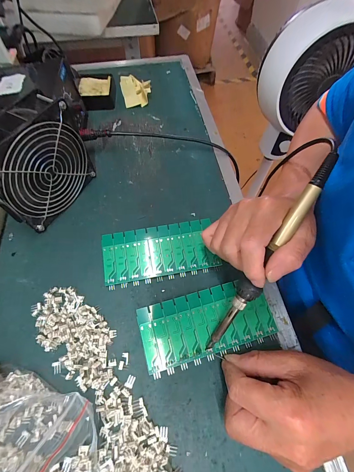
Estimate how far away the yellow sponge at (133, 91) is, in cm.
43.7
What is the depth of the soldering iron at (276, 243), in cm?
21.3
